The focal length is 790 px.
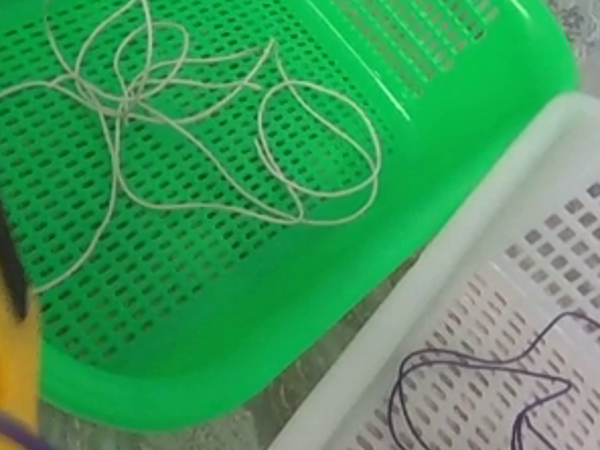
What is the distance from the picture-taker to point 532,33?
46.9cm

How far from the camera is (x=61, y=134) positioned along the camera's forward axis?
0.382 m

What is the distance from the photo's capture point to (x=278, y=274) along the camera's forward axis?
397 millimetres

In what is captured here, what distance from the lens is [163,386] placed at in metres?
0.245

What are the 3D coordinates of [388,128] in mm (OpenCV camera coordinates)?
(52, -58, 507)

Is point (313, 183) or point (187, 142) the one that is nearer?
point (187, 142)

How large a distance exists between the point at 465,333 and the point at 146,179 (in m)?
0.195

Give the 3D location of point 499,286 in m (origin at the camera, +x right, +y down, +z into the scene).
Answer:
(0.115, 0.037, 0.485)

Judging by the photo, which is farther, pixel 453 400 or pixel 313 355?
pixel 453 400

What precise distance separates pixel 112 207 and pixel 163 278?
1.66 inches

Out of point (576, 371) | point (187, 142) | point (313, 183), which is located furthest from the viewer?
point (576, 371)

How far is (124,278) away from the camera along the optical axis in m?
0.360

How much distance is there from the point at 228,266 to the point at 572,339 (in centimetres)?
21.8

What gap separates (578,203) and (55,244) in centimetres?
28.2

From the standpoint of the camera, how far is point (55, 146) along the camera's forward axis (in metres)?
0.377

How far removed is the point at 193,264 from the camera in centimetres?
38.3

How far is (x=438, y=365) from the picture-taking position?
1.415 feet

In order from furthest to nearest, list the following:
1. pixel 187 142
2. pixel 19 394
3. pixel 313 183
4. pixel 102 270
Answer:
pixel 313 183 > pixel 187 142 > pixel 102 270 > pixel 19 394

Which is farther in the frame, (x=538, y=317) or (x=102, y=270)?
(x=538, y=317)

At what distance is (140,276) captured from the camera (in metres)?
0.365

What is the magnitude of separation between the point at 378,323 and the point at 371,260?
33 millimetres

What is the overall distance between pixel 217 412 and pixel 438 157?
0.909 feet

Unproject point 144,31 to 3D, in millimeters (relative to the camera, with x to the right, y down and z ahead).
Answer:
(-87, -108, 445)
